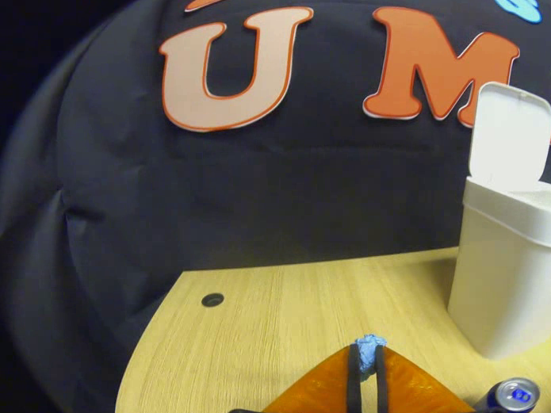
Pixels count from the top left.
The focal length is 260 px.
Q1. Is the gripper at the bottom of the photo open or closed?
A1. Closed on something blue

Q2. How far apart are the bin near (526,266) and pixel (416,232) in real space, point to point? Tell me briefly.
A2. 15.0 inches or so.

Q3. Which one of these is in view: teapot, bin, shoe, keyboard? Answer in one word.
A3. Bin

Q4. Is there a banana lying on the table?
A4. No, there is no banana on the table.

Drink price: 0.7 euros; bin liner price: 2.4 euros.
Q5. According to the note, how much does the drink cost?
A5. 0.7 euros

